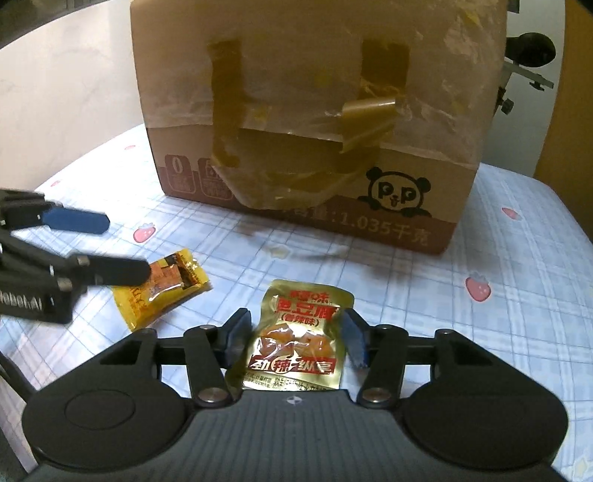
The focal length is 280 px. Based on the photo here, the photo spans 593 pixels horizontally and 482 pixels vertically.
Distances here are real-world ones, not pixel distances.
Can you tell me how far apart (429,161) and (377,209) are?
5.6 cm

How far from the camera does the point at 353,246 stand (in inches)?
8.84

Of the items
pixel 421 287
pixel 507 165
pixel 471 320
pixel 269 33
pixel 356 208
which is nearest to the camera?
pixel 269 33

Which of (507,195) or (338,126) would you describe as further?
(507,195)

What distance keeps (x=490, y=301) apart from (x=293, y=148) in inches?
7.45

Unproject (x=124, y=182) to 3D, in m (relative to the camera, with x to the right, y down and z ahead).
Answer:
(-0.251, -0.086, 0.344)

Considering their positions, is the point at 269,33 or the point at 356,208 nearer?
the point at 269,33

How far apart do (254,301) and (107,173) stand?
1.263ft

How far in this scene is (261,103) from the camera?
17.9 centimetres

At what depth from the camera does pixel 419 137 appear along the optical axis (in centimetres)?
15.8

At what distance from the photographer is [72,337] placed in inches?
5.80

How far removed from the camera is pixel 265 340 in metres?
0.13

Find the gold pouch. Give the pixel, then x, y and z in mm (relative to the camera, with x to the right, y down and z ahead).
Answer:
[296,335], at (0, 45, 128)

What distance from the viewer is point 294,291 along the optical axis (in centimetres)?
15.0

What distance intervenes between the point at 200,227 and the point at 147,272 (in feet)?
0.30

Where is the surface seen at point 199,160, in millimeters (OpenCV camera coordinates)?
(-89, -74, 236)

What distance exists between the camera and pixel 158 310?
16.8cm

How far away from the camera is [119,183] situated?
345 millimetres
